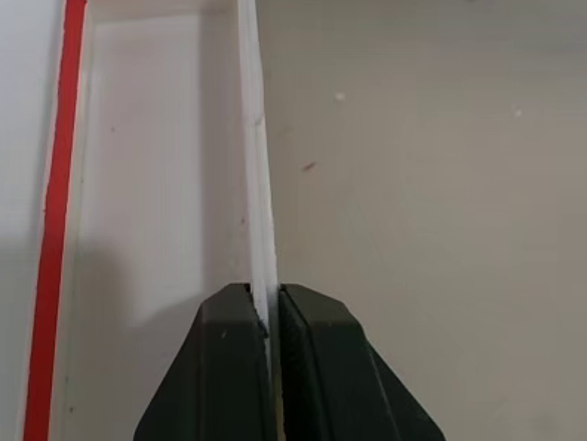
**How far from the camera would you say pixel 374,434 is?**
63 millimeters

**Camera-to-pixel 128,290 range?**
108 millimeters

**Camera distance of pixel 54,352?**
100 millimeters

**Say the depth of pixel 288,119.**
120 millimeters

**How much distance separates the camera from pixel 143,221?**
114 millimeters

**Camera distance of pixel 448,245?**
114 millimeters

